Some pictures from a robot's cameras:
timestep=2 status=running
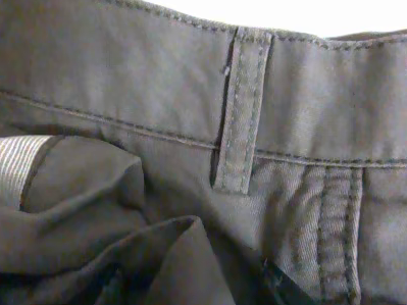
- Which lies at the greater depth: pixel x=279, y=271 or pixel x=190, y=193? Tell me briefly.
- Pixel x=190, y=193 is further.
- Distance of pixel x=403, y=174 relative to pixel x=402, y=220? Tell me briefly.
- They're about 0.6 inches apart.
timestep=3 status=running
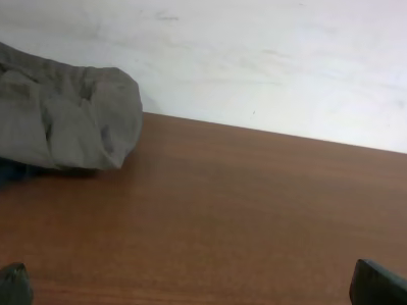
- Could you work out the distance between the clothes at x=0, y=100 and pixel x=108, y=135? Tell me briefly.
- Roughly 5.1 inches in a straight line.
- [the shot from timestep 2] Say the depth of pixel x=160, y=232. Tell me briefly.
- About 3.7 inches.
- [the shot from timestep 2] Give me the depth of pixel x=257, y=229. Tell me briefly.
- It's 4.0 inches away.
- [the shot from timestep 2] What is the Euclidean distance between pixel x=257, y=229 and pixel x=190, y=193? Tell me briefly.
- Somewhere around 0.9 inches.
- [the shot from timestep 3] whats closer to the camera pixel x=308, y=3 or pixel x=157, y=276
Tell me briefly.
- That's pixel x=157, y=276.
